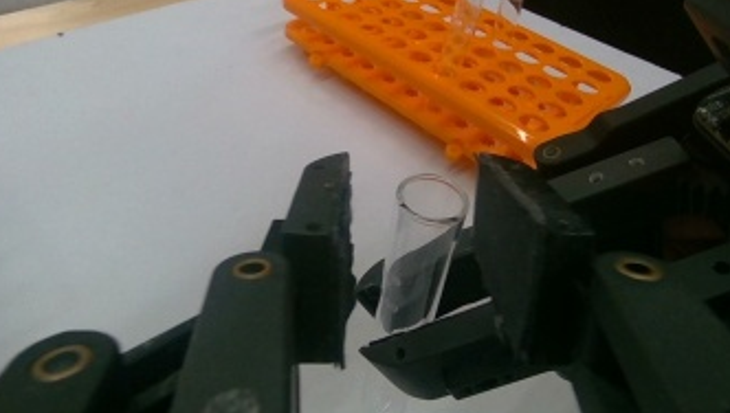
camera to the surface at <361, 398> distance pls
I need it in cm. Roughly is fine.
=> ~21cm
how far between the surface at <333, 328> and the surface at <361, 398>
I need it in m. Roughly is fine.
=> ~0.14m
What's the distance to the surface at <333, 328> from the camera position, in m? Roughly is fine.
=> ~0.08m
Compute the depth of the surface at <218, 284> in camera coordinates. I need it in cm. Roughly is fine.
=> ~7cm
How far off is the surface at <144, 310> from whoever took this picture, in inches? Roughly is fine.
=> ~9in
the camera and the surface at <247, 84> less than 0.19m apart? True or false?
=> False
